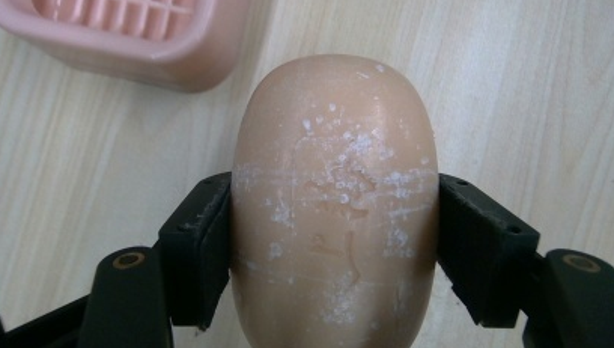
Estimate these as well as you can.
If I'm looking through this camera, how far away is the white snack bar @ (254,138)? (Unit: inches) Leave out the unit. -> Not in frame.
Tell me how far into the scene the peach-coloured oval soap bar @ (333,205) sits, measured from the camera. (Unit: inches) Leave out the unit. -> 2.9
